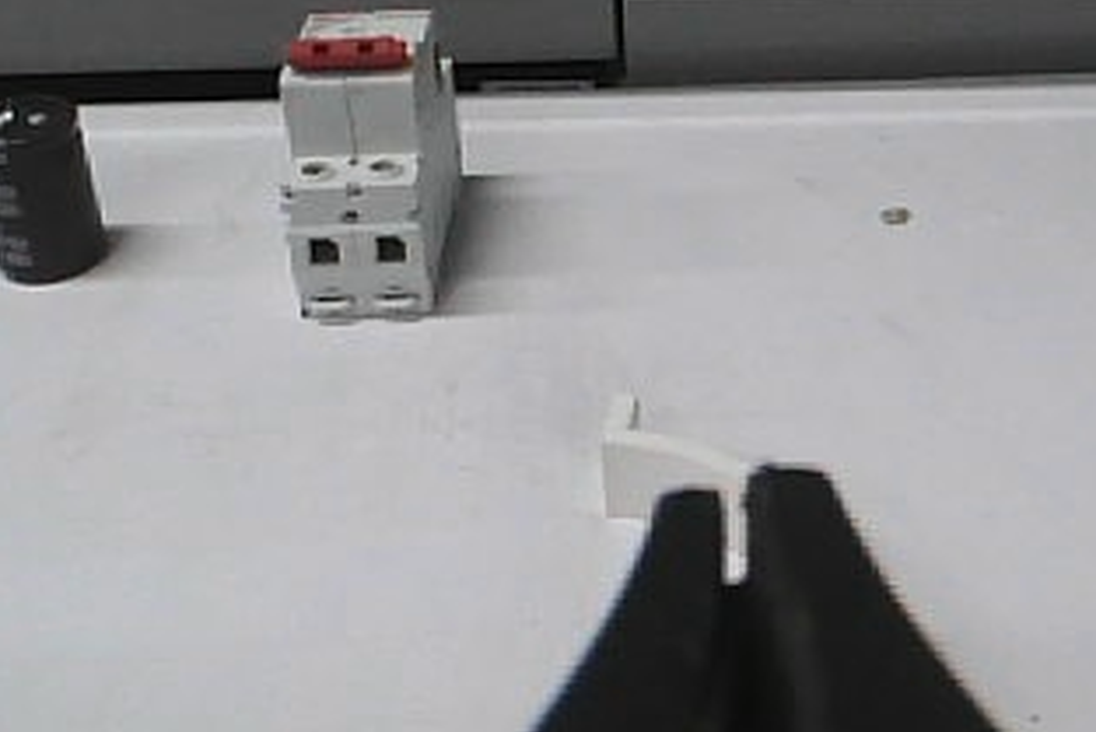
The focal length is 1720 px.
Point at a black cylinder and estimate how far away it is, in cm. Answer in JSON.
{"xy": [26, 145], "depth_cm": 46.8}
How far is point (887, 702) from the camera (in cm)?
8.4
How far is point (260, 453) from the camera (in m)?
0.419
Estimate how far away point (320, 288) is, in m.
0.461
